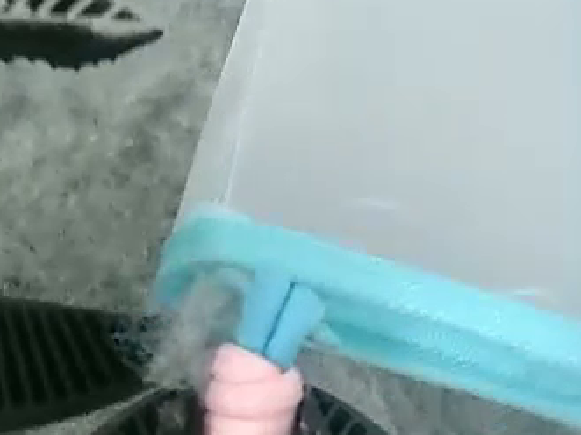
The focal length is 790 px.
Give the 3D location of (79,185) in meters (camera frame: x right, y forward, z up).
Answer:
(-0.065, 0.246, 0.010)

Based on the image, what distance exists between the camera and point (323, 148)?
218mm

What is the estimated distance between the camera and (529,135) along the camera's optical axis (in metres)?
0.235

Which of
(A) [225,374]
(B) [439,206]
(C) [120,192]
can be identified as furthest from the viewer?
(C) [120,192]

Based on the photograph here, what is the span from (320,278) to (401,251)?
0.073 meters

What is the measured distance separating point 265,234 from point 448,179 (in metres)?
0.095

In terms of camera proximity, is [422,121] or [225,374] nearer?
[225,374]

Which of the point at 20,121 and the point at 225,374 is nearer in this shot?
the point at 225,374

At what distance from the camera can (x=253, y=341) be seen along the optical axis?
123mm

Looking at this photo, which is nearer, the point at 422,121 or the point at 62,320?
the point at 62,320

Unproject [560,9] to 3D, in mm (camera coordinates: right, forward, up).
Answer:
(85, 254, 65)

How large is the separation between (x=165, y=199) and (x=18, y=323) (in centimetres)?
12.8

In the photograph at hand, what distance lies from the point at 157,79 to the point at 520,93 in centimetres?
11.2

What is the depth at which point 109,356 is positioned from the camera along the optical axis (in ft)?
0.434

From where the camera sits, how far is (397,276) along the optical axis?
6.00 inches

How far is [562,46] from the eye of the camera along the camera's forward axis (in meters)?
0.249

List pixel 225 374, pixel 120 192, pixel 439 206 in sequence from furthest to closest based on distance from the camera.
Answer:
pixel 120 192 → pixel 439 206 → pixel 225 374

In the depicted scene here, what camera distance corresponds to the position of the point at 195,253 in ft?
0.469

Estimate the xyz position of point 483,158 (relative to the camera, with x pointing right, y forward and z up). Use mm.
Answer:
(55, 229, 17)

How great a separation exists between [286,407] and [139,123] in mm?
152

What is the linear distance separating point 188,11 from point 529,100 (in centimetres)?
11.1

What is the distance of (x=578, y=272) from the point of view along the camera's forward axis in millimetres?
220

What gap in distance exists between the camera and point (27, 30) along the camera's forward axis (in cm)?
13.6
